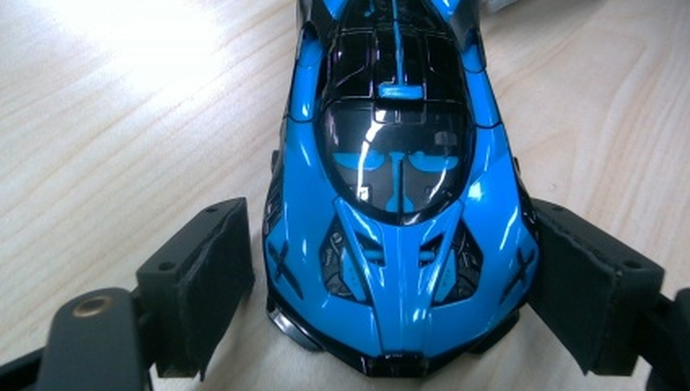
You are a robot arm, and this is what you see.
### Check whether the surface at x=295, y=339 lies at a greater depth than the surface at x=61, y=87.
no

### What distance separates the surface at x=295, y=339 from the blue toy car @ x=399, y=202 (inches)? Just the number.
1.7

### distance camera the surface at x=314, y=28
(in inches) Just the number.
3.8

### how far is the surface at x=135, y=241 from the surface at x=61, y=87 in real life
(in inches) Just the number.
3.1

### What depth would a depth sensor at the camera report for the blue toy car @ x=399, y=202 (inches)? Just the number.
3.0

